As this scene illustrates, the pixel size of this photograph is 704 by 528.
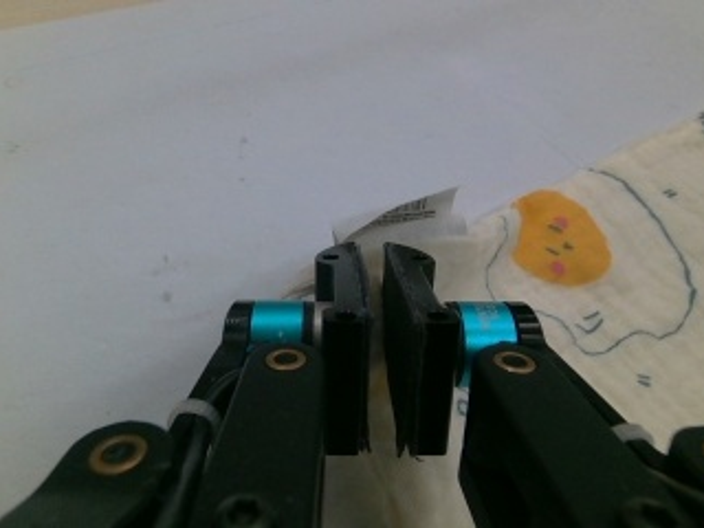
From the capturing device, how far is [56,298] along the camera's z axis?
11.7 cm

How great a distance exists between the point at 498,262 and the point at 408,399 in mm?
75

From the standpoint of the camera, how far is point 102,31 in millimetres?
181

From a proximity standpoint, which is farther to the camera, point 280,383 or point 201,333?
point 201,333

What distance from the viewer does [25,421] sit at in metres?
0.100

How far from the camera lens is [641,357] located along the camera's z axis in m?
0.138

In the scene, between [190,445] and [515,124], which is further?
[515,124]

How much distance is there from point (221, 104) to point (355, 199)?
6.2 centimetres

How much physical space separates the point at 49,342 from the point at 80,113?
0.278 ft

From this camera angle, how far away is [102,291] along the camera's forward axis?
12.0 centimetres

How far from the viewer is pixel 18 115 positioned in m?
0.149

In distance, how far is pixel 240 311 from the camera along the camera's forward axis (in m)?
0.085

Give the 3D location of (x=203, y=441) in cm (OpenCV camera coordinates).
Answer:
(-2.0, 2.4, 6.2)

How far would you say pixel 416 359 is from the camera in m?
0.079

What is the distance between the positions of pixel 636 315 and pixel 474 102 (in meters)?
0.099

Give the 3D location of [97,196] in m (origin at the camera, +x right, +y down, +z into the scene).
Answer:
(-0.076, -0.020, 0.137)

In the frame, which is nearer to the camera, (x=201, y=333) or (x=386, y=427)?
(x=386, y=427)
